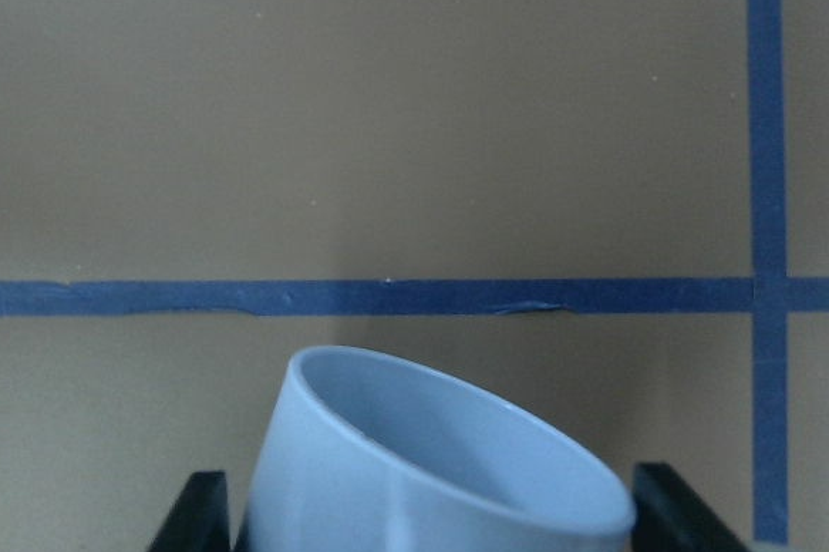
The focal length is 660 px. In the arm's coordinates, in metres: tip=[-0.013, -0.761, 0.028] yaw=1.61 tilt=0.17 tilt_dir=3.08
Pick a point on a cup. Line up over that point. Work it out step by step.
Cup: at (417, 470)
Where the gripper would land: (426, 481)
Error right in the picture: about -0.004 m
Error up in the picture: about 0.014 m
Picture right, in the arm's axes = (cos(yaw), sin(yaw)) = (cos(1.61), sin(1.61)) = (-0.039, 0.999)
Picture up, in the arm's axes = (-sin(yaw), cos(yaw)) = (-0.999, -0.039)
Move = error right * picture right + error up * picture up = -0.004 * (-0.039, 0.999) + 0.014 * (-0.999, -0.039) = (-0.014, -0.005) m
New position = tip + move = (-0.013, -0.761) + (-0.014, -0.005) = (-0.027, -0.766) m
Distance to move = sqrt((-0.014)^2 + (-0.005)^2) = 0.015 m
Lined up before moving (within 0.02 m)? 0.015 < 0.02, so yes
